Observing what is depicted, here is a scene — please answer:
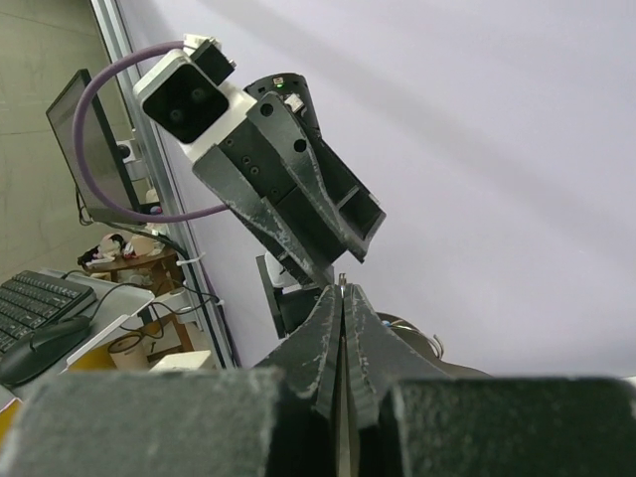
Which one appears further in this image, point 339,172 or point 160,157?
point 160,157

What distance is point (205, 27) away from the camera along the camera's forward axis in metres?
0.677

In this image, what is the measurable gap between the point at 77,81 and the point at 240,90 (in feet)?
1.366

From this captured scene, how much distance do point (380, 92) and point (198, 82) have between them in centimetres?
47.5

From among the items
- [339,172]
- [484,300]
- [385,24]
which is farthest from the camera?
[484,300]

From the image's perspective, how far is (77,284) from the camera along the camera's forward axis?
0.644 m

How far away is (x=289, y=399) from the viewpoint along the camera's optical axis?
40 mm

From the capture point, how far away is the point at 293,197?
0.262 metres

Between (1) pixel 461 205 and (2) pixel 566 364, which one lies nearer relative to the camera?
(1) pixel 461 205

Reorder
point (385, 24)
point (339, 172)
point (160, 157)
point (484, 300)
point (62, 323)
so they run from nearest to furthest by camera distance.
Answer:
point (339, 172) < point (62, 323) < point (385, 24) < point (160, 157) < point (484, 300)

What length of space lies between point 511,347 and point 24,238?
300.4 centimetres

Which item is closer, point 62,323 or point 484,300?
point 62,323

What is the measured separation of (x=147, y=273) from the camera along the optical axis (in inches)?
103.15

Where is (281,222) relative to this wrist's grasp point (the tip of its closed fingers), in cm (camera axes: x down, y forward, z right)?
(-2.8, 8.1, -2.8)

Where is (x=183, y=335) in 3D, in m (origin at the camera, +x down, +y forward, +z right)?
(0.614, 2.767, -0.846)

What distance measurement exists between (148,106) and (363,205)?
139mm

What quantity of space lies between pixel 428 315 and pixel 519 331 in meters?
0.177

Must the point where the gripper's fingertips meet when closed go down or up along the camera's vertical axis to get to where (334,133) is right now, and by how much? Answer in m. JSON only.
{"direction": "up", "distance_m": 0.192}

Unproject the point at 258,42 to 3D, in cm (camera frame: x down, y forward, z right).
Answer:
(-30.6, 67.7, -9.1)

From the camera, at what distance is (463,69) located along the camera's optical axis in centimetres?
65.7

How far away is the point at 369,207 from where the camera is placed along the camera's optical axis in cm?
26.8

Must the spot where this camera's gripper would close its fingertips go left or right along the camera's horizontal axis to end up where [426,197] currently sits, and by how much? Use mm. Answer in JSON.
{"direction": "right", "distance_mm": 179}

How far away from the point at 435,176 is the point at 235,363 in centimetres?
51.5

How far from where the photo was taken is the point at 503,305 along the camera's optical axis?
0.775 m

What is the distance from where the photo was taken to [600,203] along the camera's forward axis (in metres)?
0.701

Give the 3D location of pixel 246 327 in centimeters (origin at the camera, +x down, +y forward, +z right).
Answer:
(17.0, 82.6, -13.4)

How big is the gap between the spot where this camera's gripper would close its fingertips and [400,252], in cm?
63.0
